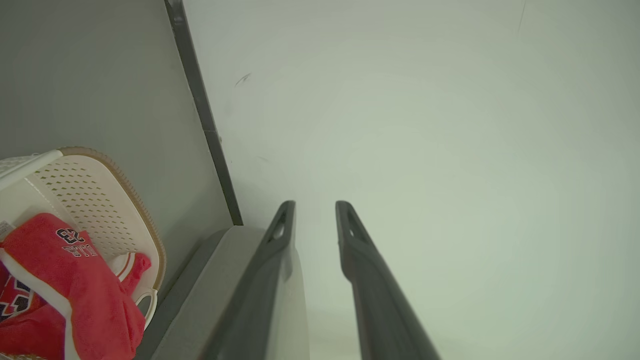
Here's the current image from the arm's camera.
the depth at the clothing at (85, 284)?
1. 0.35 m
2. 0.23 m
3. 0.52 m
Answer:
1
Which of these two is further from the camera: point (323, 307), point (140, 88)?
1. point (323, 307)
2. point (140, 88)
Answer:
1
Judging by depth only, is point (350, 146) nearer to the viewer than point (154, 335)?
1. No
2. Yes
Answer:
1
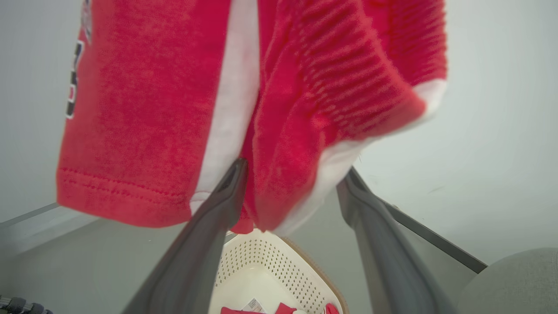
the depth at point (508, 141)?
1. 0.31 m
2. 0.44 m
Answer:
2
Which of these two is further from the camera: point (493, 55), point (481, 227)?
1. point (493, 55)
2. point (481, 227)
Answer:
2
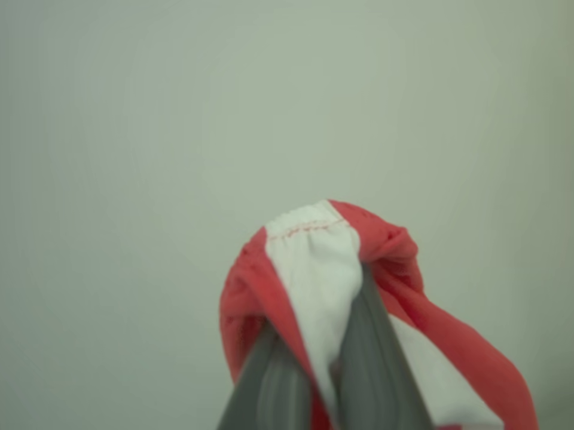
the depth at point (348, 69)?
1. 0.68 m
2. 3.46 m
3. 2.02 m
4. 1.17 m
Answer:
1
